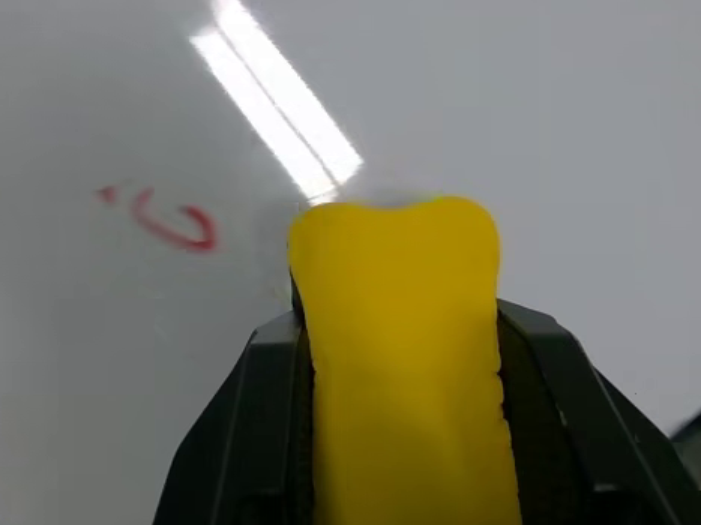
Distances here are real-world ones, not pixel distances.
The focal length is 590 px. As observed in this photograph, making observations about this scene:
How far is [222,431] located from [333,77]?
81 mm

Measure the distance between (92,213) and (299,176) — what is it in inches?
1.61

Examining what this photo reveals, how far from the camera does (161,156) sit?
0.384ft

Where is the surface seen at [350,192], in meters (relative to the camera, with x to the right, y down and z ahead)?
(0.000, -0.014, 0.119)

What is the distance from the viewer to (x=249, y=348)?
0.079 meters

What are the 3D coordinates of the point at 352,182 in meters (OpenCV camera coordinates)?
(0.000, -0.016, 0.120)

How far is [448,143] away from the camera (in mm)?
121

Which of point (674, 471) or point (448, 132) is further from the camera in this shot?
point (448, 132)

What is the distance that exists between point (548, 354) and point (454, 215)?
28 mm

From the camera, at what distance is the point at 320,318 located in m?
0.085

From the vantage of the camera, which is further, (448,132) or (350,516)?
(448,132)

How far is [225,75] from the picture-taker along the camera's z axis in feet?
0.396

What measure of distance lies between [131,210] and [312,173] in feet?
0.119

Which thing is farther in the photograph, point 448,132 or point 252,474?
point 448,132

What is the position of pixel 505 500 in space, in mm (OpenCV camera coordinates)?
(20, 30, 75)

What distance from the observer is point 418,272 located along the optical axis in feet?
0.293

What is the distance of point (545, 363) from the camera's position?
7.4 cm

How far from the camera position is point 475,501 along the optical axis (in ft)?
0.246

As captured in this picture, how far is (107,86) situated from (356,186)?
0.054 meters

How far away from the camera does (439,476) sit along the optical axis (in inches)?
2.99
